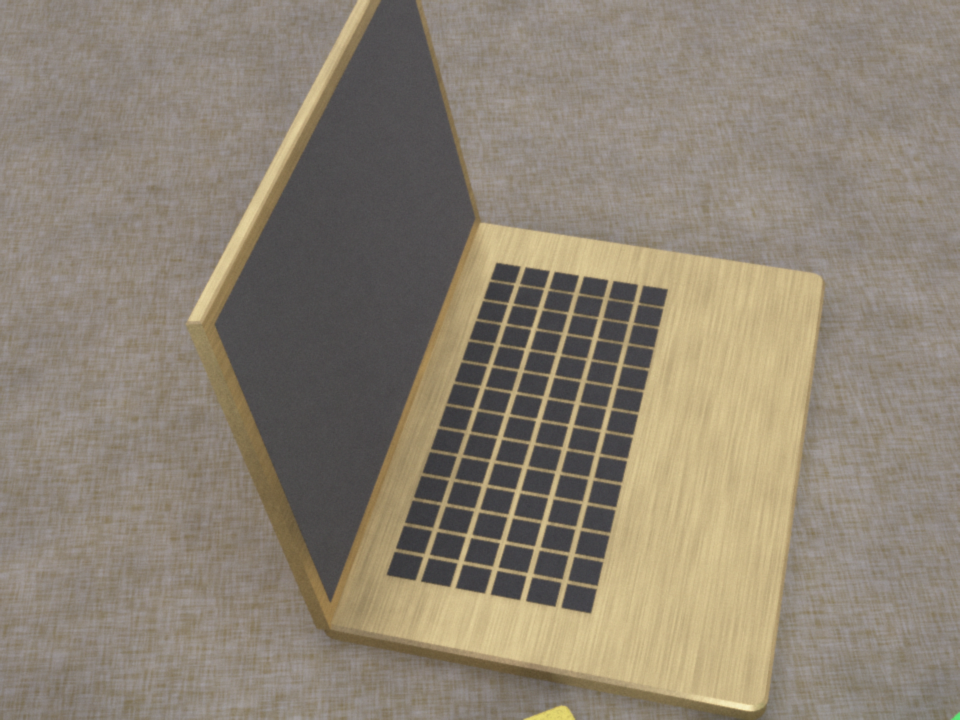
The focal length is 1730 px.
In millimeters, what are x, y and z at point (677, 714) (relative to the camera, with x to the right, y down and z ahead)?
(100, 179, 873)

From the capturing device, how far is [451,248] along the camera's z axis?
1.08m

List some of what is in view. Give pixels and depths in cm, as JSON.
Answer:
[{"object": "laptop", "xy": [505, 407], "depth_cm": 101.3}]

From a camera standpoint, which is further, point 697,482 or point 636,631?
point 697,482

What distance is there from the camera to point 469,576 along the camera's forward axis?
0.92 metres

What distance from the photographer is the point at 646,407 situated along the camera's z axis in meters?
1.01

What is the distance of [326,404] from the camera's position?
0.89 metres

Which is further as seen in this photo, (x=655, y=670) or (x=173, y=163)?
(x=173, y=163)

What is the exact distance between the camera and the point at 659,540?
0.94 m

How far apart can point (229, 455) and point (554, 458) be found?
7.42 inches

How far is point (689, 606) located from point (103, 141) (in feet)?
1.85

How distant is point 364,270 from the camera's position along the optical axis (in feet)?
3.10

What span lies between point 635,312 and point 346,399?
234mm

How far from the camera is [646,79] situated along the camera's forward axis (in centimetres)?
127.8

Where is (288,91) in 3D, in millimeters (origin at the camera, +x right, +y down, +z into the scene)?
(-140, -197, 1266)

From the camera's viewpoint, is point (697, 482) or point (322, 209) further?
point (697, 482)

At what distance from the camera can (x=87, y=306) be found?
3.592 feet

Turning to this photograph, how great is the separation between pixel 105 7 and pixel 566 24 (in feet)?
1.18
